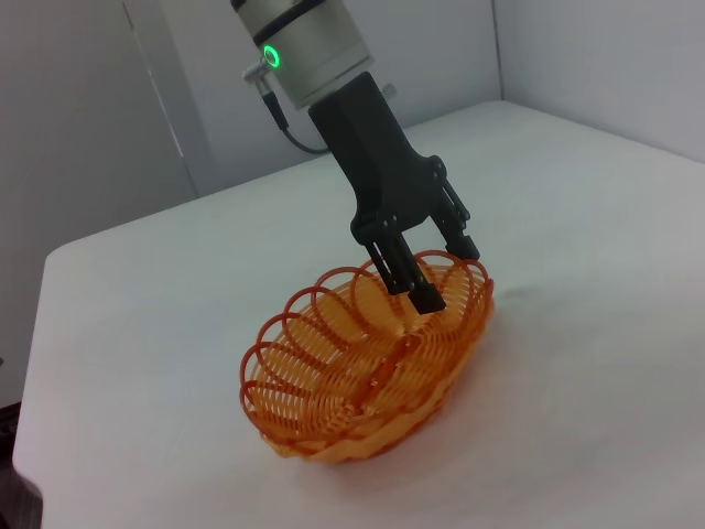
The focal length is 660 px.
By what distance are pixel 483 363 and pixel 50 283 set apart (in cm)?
49.4

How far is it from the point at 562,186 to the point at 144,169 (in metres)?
0.77

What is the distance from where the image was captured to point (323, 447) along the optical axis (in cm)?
34.0

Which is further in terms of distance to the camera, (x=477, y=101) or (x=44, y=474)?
(x=477, y=101)

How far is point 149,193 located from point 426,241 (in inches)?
28.30

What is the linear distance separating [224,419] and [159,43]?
595 millimetres

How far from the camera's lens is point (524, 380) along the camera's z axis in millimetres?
401

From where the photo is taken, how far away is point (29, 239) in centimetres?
114.7

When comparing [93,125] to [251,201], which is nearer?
[251,201]

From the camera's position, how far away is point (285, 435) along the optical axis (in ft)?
1.21

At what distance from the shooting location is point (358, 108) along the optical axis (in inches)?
14.49

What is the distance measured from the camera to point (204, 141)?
88.6cm

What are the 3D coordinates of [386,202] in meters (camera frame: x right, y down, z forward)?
(0.015, -0.037, 0.383)

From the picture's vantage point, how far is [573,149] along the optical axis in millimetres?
693

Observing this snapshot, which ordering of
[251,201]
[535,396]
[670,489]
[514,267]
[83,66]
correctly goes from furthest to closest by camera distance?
[83,66], [251,201], [514,267], [535,396], [670,489]

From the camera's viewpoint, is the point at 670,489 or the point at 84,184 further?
the point at 84,184

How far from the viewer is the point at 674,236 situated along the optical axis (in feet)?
1.65

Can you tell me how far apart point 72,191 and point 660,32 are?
3.025ft

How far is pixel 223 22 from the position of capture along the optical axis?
79.9cm

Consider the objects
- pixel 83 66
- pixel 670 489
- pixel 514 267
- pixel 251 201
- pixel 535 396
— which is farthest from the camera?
pixel 83 66

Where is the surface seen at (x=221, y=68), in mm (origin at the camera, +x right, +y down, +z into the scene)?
(-169, -242, 822)

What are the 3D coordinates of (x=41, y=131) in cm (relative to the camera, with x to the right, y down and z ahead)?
(-50.8, -21.4, 107.4)

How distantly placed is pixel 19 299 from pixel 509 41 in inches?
36.30
